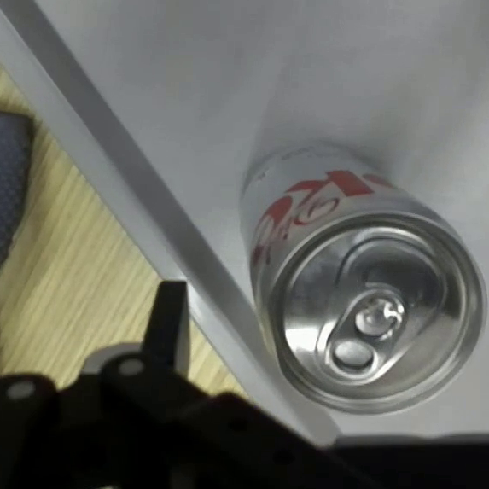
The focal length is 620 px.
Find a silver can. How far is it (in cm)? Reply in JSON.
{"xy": [368, 284], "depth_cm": 14.8}
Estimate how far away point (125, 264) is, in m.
0.258
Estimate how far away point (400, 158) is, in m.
0.246
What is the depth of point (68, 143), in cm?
22.5
